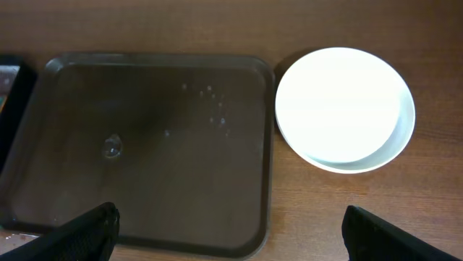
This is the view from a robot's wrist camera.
Estimate the plates at pixel (340, 105)'s real width, not how big it looks in the image.

0.193 m.

How far from the camera would you say the plates at pixel (340, 105) is?

0.356 m.

